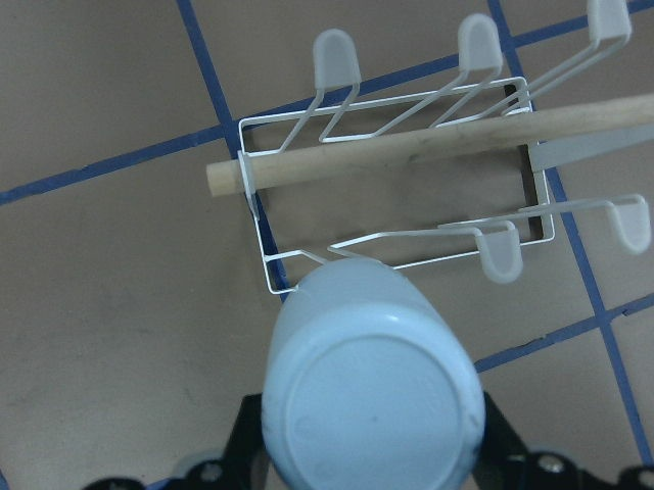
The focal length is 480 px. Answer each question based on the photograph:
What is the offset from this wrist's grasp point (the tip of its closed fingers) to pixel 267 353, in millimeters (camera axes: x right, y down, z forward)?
(-59, 25, 203)

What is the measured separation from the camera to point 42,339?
346 mm

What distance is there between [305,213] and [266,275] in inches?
2.20

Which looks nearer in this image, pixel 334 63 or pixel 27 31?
pixel 334 63

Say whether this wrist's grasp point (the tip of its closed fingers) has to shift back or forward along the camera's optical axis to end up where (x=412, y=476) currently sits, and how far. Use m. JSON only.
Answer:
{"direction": "back", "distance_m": 0.032}

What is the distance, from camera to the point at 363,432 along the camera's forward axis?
0.128 m

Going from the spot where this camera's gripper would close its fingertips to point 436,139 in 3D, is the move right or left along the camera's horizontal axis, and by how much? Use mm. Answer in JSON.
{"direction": "right", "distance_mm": 33}

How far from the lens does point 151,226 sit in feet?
1.166

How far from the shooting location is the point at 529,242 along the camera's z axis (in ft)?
1.251

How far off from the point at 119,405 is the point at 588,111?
1.155ft

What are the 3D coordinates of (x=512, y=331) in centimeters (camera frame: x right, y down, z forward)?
(14.8, 7.0, 38.4)

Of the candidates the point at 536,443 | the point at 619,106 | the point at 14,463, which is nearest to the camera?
the point at 619,106

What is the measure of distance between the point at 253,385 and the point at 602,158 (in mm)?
337

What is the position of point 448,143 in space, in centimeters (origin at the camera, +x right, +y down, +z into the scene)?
(4.9, -4.2, 19.8)

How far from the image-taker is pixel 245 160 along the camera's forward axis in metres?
0.188

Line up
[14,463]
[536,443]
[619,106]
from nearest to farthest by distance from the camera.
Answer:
[619,106]
[14,463]
[536,443]

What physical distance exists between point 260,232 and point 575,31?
30.9 centimetres

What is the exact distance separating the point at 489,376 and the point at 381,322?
29.3 centimetres

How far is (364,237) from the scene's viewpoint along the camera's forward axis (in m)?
0.369

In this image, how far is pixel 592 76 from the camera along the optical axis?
1.291 ft

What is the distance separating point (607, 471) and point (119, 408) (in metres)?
0.393

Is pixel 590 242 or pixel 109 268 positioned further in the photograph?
pixel 590 242

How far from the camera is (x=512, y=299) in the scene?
384 mm

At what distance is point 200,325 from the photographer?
358 mm

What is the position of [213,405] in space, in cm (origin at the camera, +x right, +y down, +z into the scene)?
(-8.8, 12.1, 35.8)

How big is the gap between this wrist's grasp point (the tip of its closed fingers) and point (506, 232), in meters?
0.112

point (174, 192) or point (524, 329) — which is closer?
point (174, 192)
